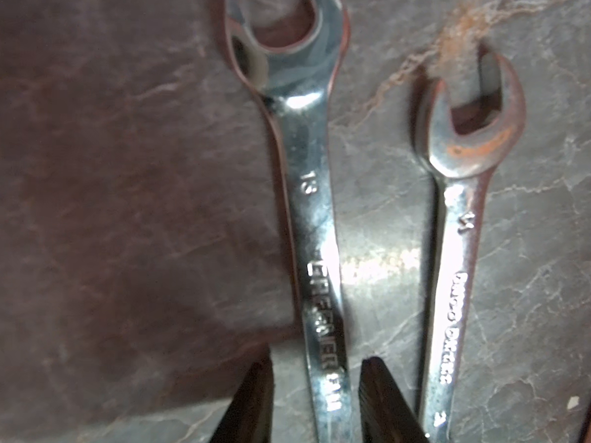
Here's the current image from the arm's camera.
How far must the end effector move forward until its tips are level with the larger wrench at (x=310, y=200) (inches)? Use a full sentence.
The forward distance from the fingertips along the gripper's axis to the larger wrench at (x=310, y=200) is 0.4 inches.
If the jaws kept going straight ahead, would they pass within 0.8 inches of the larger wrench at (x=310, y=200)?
no
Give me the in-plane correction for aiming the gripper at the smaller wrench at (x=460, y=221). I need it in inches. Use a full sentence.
Getting the TCP in line with the smaller wrench at (x=460, y=221) takes 1.6 inches right and 1.5 inches up.
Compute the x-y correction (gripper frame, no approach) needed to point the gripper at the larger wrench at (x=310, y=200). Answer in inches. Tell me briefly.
Move the gripper 0.1 inches left and 1.9 inches up.
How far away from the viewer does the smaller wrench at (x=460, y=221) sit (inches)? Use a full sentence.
The image puts the smaller wrench at (x=460, y=221) at a depth of 3.7 inches.
